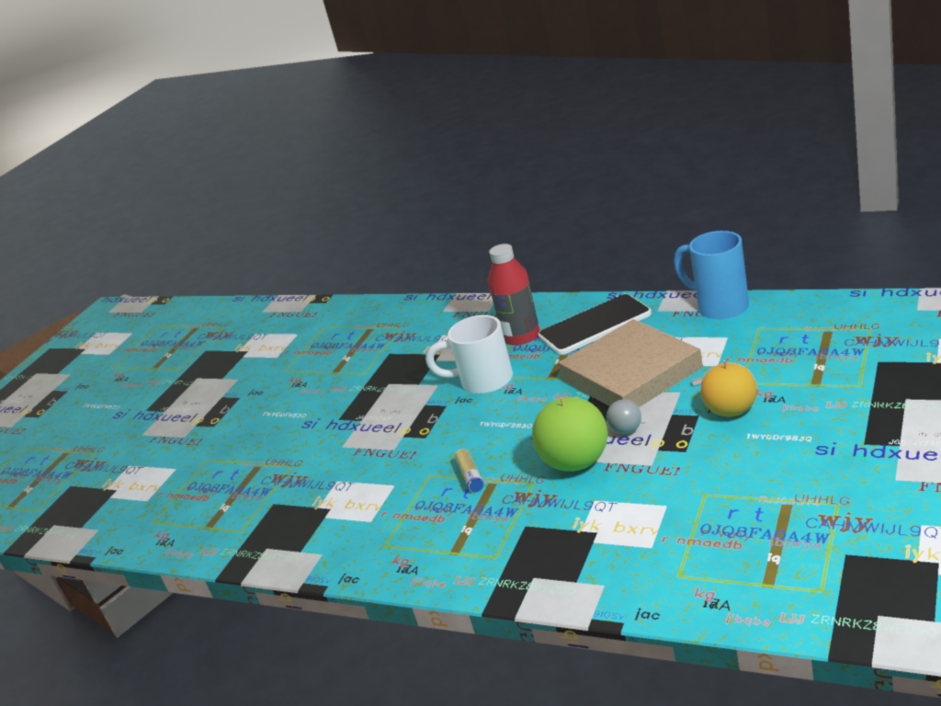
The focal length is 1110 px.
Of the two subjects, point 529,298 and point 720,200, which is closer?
point 529,298

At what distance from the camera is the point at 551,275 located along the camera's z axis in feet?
11.717

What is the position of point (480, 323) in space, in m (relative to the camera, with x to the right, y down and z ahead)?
(0.013, -0.039, 1.442)

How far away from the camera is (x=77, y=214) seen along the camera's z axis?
17.038ft

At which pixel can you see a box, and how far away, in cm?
(630, 364), 134.6 cm

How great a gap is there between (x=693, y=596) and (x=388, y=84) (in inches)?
200.93

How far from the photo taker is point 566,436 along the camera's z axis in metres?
1.195

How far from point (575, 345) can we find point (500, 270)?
13.9 cm

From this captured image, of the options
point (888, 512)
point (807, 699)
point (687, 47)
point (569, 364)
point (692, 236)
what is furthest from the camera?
point (687, 47)

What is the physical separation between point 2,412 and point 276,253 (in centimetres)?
260.5

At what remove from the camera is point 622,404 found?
1260mm

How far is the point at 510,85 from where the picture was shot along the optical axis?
5326 millimetres

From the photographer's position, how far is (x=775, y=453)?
118.6cm

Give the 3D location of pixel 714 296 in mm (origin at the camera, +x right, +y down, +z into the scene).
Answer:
(313, -73, 1424)

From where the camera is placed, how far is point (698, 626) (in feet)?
3.301

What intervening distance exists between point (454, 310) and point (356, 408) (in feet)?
0.826

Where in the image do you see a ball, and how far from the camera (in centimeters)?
(624, 416), 125.2 centimeters

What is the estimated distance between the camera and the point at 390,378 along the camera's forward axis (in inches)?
59.34
